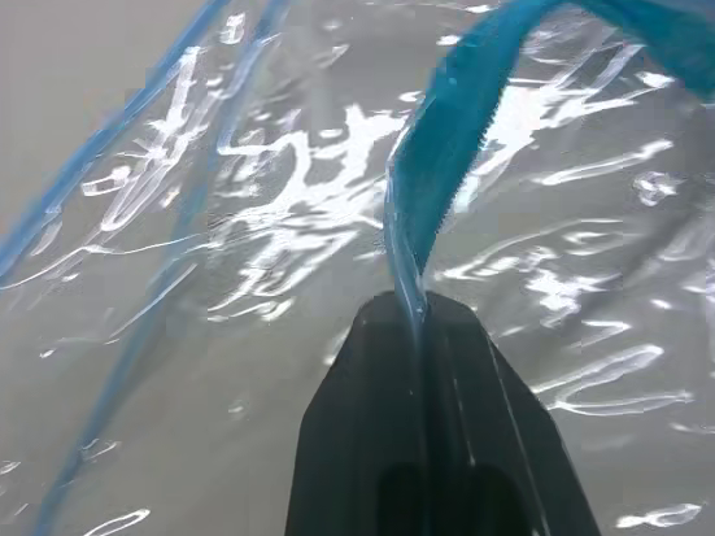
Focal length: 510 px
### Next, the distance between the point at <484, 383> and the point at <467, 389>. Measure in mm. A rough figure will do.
3mm

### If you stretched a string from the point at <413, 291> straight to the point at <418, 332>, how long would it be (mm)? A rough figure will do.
11mm

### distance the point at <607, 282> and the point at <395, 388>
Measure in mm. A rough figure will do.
95mm

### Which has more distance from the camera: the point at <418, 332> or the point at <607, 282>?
the point at <607, 282>

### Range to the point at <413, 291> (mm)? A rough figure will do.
86mm

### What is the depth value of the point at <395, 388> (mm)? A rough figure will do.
66mm

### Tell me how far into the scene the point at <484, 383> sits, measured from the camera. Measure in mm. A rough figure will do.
66mm

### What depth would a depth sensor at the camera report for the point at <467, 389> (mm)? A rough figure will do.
64mm

